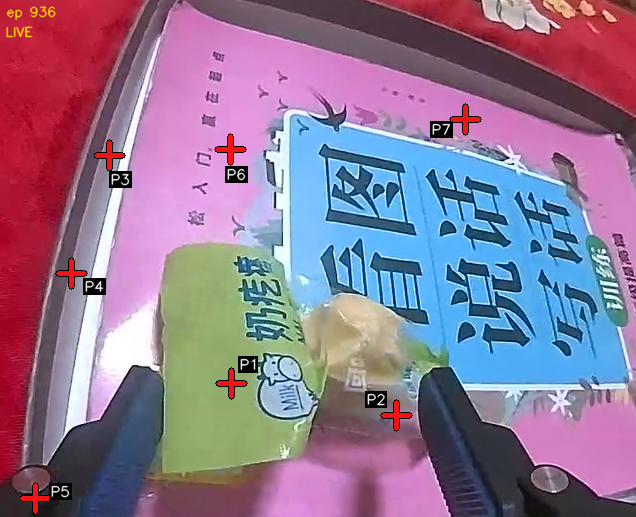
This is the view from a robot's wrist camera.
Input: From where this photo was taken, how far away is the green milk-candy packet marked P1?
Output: approx. 11.3 centimeters
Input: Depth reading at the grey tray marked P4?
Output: approx. 12.9 centimeters
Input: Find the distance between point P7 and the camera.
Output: approx. 25.5 centimeters
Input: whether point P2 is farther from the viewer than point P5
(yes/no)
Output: yes
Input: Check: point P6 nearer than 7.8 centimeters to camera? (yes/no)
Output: no
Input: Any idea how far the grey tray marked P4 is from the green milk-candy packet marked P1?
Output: approx. 5.5 centimeters
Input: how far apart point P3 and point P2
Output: approx. 12.5 centimeters
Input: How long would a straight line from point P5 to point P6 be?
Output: approx. 14.8 centimeters
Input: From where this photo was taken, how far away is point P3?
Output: approx. 15.6 centimeters
